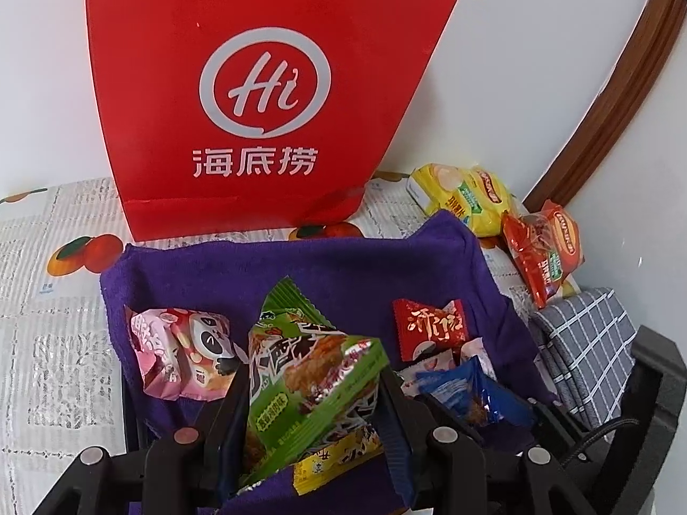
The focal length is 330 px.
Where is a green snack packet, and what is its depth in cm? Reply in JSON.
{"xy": [314, 375], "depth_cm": 8.7}
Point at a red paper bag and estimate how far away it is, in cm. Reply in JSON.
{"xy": [259, 57], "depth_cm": 15.5}
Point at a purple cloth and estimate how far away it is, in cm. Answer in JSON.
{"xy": [353, 279], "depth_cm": 28.7}
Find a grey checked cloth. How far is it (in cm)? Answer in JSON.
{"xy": [585, 332], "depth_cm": 30.5}
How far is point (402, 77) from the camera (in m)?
0.189
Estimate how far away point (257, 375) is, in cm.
9.8
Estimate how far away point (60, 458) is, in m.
0.154
